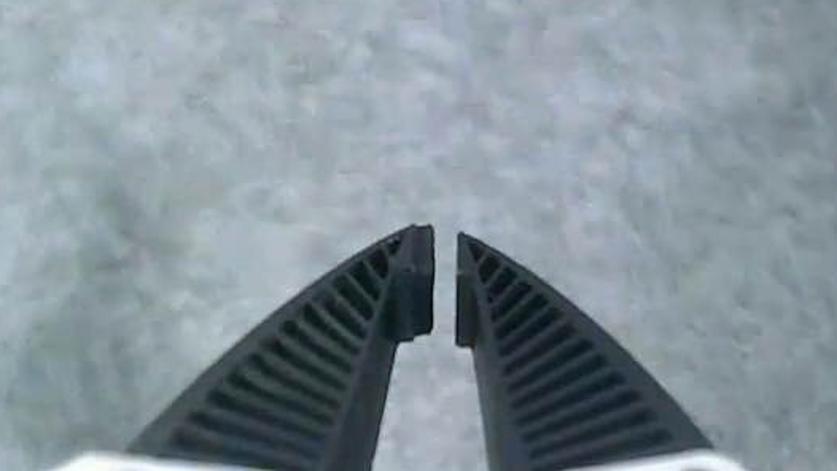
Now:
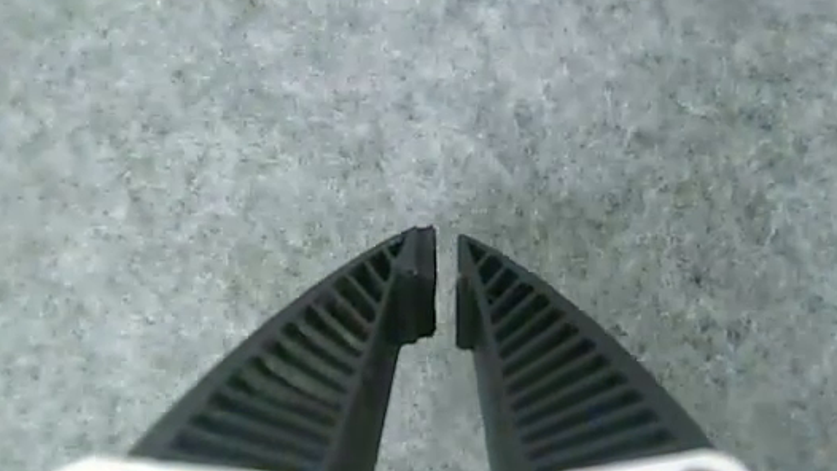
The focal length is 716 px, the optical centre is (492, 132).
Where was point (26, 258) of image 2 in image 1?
hidden
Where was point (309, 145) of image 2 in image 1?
[521, 210]
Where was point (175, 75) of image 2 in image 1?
[440, 162]
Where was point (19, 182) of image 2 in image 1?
[356, 222]
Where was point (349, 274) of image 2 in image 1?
on the gripper
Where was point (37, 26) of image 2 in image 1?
[353, 125]
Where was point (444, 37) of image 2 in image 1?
[603, 147]
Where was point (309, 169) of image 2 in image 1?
[522, 225]
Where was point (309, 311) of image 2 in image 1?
on the gripper
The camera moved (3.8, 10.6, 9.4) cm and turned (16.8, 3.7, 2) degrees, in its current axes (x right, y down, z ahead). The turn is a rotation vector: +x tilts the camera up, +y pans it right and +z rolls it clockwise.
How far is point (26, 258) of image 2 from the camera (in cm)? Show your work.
Same point in image 1: hidden, so can't triangulate
Depth ≈ 15.7 cm
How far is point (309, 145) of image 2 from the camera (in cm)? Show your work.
Same point in image 1: (521, 210)
Lens distortion: small
With the camera's turn undone = (521, 210) rotated by (-16.8, -3.7, -2) degrees = (482, 436)
Parallax in y = 436 - 145 = 291 px
Pixels from centre = 436 - 132 = 304 px
Depth = (focal length * move down - pixels from centre * move ahead) / parallax = (716 * 10.6 - 304 * 9.4) / 291 = (7589.6 - 2857.6) / 291 = 4732 / 291 = 16.3 cm
